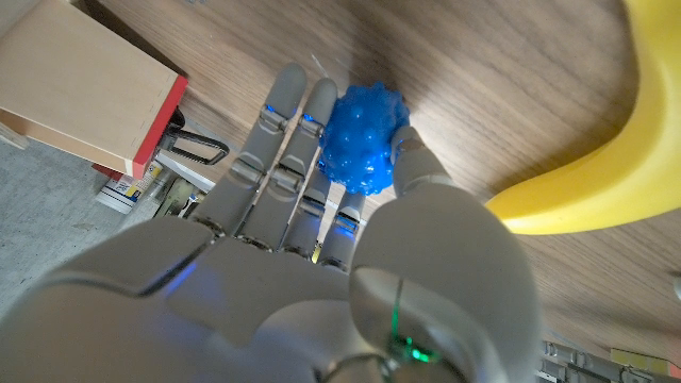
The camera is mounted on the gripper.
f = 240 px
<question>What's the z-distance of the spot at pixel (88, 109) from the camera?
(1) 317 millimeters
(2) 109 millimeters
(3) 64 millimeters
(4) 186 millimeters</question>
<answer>4</answer>
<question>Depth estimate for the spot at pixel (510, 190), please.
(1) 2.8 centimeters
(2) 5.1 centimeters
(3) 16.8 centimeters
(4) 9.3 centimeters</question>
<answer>3</answer>
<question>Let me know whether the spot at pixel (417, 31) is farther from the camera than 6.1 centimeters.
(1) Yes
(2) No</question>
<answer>1</answer>
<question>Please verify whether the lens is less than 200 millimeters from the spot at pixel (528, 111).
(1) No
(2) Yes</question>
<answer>2</answer>
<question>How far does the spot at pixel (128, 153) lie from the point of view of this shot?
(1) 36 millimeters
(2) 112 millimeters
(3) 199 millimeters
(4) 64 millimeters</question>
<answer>3</answer>
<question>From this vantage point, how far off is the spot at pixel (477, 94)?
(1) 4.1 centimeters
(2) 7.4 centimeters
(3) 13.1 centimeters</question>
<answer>3</answer>
